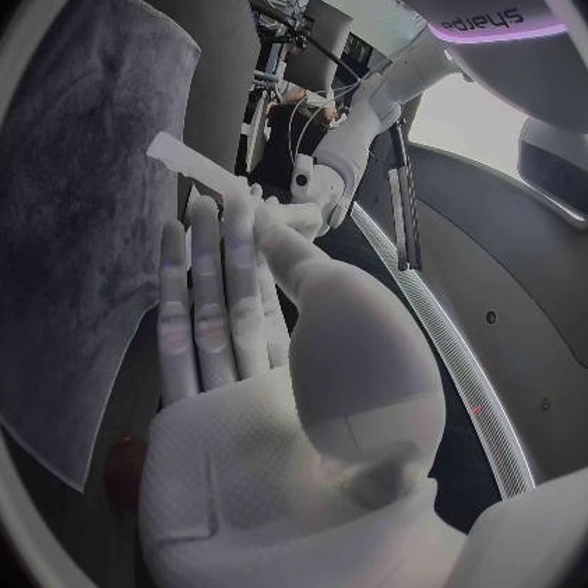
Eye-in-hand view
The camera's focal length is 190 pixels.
From where the picture was taken, pixel column 453, row 232 is about 1236mm away.
Subtracting the depth of pixel column 171, row 192 from that of pixel column 228, row 129 gives 195mm.
From the viewpoint of this photo, pixel column 155, row 176 is 184mm away.
The actual distance between pixel column 155, row 176 and pixel column 453, row 232 is close to 1916mm.
Comparing pixel column 312, row 85 with pixel column 200, row 122, the nearer to the camera is pixel column 200, row 122.
The camera is separated from pixel column 201, row 84 by 211mm.
The real-world distance between pixel column 201, row 84 and pixel column 312, row 85 is approximately 1311mm.
The distance from pixel column 228, row 129 to pixel column 171, row 192 is 315mm.
